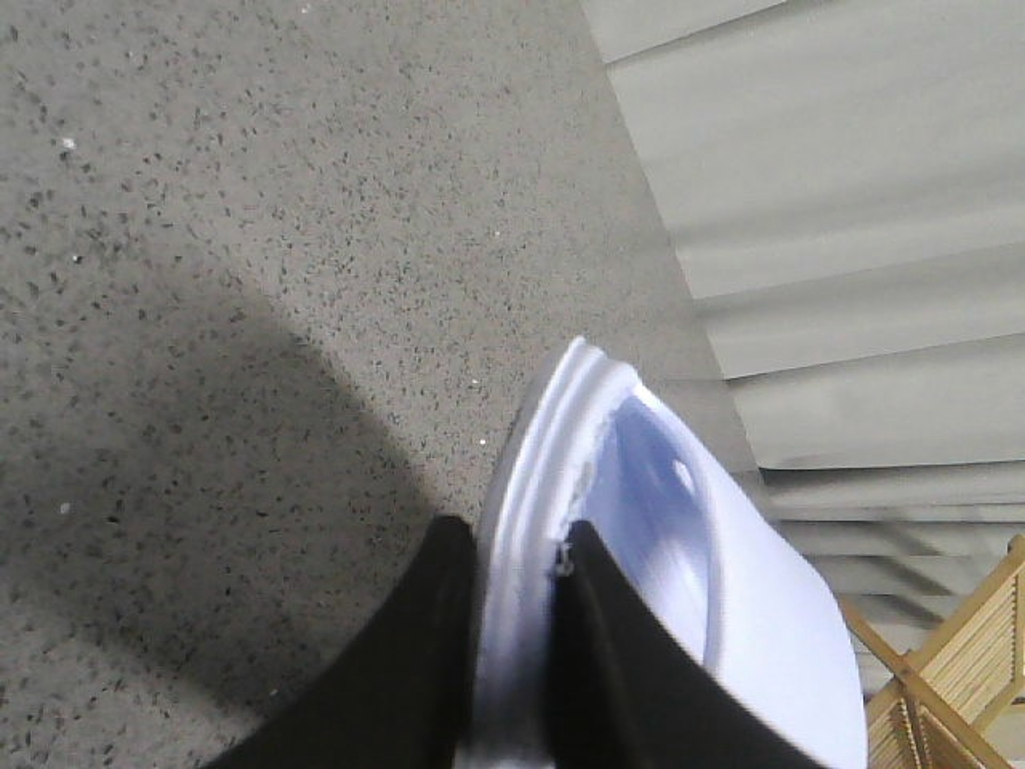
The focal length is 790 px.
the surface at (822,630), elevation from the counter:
15.3 cm.
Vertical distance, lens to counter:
17.6 cm.
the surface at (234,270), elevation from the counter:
0.0 cm.
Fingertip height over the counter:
12.1 cm.
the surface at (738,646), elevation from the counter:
14.3 cm.
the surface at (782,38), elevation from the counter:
11.8 cm.
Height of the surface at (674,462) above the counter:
13.4 cm.
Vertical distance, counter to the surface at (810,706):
15.1 cm.
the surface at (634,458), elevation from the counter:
12.7 cm.
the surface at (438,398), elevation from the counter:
0.0 cm.
